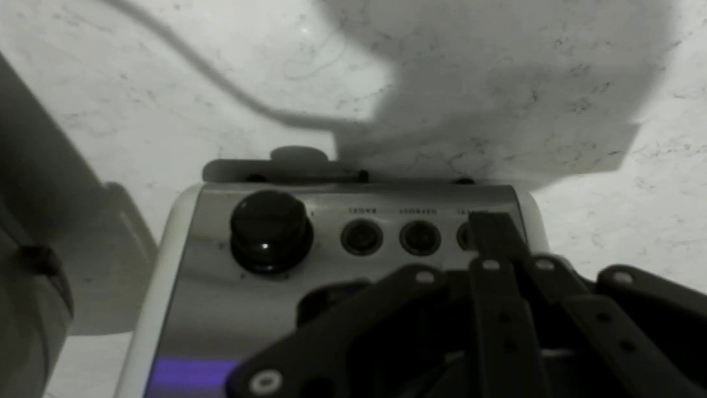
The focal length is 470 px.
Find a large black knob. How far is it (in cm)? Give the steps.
Position in the image: (271, 238)
Edge pixels: (271, 190), (271, 273)
Span in the image = 273 - 190 = 83 px
Real span ≈ 3.0 cm
Depth = focal length × real span / span in the image = 470 × 3.0 / 83 = 17.0 cm
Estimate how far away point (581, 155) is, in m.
0.219
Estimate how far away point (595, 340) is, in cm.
9.0
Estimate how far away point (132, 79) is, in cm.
17.0
